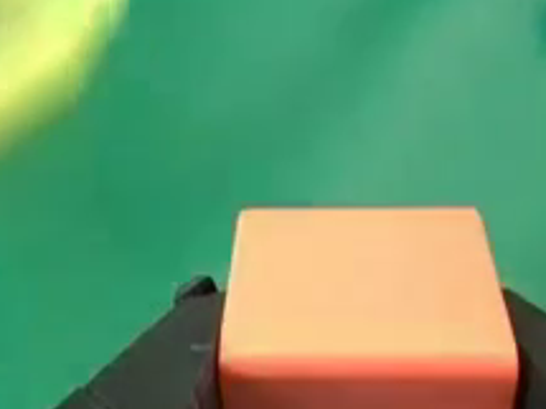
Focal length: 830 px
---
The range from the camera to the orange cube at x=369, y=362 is 83 mm.
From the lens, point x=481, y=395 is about 84 mm away.
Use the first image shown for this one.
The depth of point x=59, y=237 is 350 mm.
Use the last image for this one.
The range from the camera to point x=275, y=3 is 457 mm.
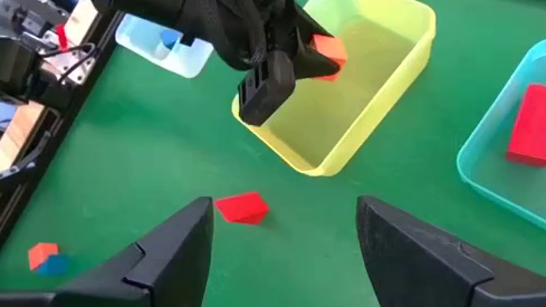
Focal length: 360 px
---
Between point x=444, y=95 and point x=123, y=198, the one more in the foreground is point x=444, y=95.
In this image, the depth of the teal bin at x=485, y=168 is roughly 343 mm.
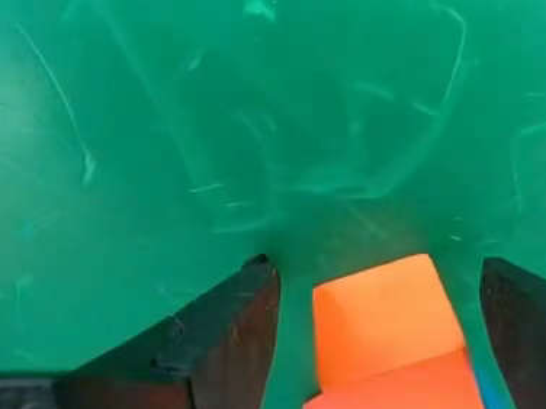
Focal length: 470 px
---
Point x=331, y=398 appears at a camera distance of 93 mm.
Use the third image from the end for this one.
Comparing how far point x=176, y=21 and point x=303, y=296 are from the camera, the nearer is point x=303, y=296.
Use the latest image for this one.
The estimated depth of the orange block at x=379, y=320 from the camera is 100 mm.
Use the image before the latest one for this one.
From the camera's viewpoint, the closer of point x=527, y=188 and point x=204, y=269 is point x=204, y=269.
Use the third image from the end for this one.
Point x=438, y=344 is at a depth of 84 mm.
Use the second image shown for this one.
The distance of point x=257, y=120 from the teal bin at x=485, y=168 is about 219 mm.
